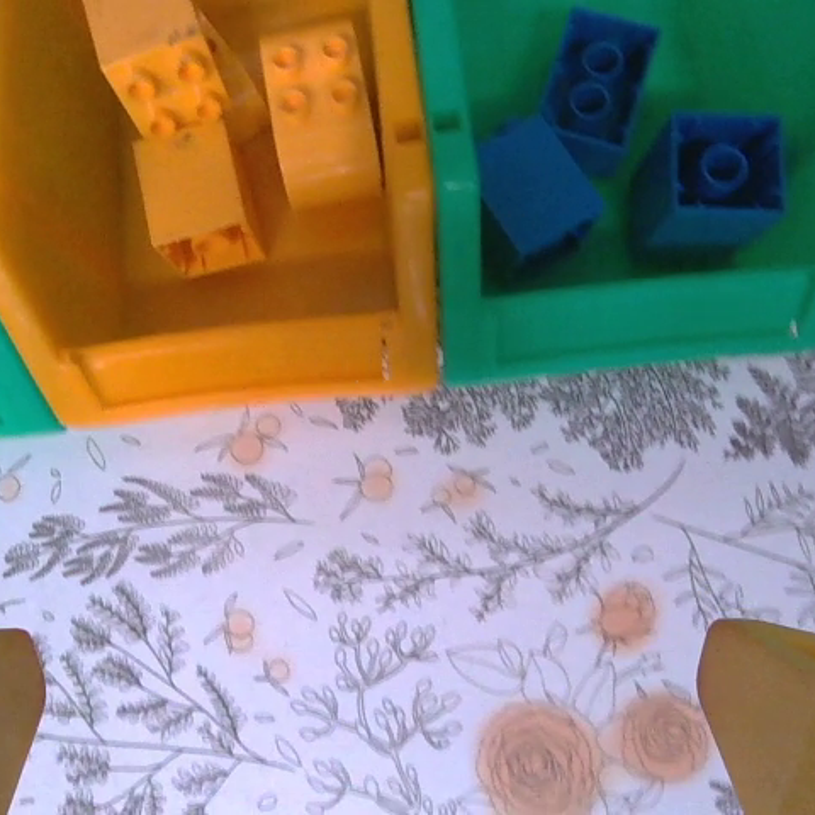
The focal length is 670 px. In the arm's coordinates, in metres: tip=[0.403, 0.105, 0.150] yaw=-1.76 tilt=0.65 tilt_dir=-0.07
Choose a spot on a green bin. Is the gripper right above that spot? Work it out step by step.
Green bin: pixel (630, 330)
Spot straight below the gripper: (402, 593)
Offset right in the picture ≈ 0.070 m
Offset up in the picture ≈ 0.077 m
Picture right, in the arm's axes = (cos(yaw), sin(yaw)) = (cos(-1.76), sin(-1.76)) = (-0.188, -0.982)
Picture up, in the arm's axes = (-sin(yaw), cos(yaw)) = (0.982, -0.188)
Move = offset right × picture right + offset up × picture up = 0.070 × (-0.188, -0.982) + 0.077 × (0.982, -0.188) = (0.062, -0.083) m
New position = tip + move = (0.403, 0.105) + (0.062, -0.083) = (0.465, 0.022) m
Length of the move = √(0.062² + (-0.083)²) = 0.104 m
Lined up (within 0.02 m)? 0.104 ≥ 0.02, so no
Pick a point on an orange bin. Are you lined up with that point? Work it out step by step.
Orange bin: pixel (240, 357)
Spot straight below the gripper: (402, 593)
Offset right in the picture ≈ -0.045 m
Offset up in the picture ≈ 0.072 m
Picture right, in the arm's axes = (cos(yaw), sin(yaw)) = (cos(-1.76), sin(-1.76)) = (-0.188, -0.982)
Picture up, in the arm's axes = (-sin(yaw), cos(yaw)) = (0.982, -0.188)
Move = offset right × picture right + offset up × picture up = -0.045 × (-0.188, -0.982) + 0.072 × (0.982, -0.188) = (0.079, 0.031) m
New position = tip + move = (0.403, 0.105) + (0.079, 0.031) = (0.482, 0.136) m
Length of the move = √(0.079² + 0.031²) = 0.085 m
Lined up (within 0.02 m)? 0.085 ≥ 0.02, so no
